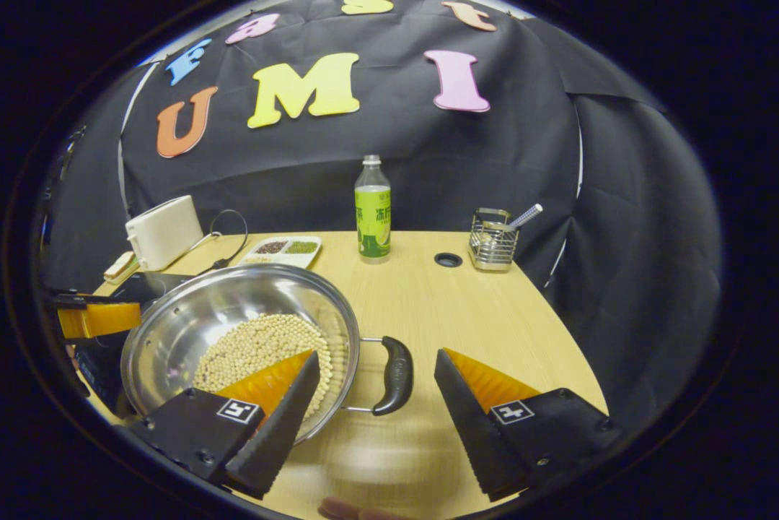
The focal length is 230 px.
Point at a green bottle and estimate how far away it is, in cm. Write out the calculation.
Position in the image: (372, 210)
Endpoints: (355, 207), (391, 207)
Size in the image = 391 - 355 = 36 px
Real size ≈ 6.2 cm
Distance = focal length · real size / size in the image = 230 · 6.2 / 36 = 39.6 cm
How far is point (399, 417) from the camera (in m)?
0.17
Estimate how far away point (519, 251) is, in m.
0.70
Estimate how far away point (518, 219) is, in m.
0.33
